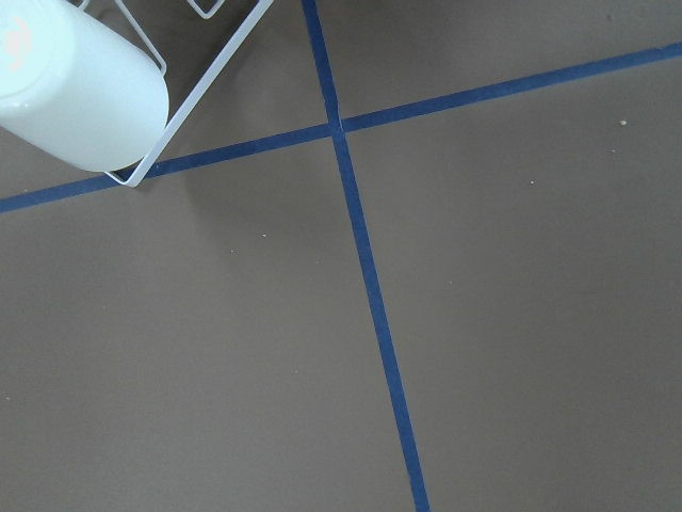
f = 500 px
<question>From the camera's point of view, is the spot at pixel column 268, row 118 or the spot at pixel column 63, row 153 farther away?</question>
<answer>the spot at pixel column 268, row 118</answer>
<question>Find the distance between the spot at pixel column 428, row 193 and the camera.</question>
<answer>around 13.8 inches</answer>
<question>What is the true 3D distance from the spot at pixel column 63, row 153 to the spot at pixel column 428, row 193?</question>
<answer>around 8.9 inches</answer>
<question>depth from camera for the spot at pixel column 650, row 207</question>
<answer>around 13.7 inches</answer>
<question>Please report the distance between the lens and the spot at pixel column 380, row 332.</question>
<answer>around 13.9 inches</answer>
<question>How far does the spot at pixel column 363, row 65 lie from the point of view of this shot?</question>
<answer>around 13.9 inches</answer>
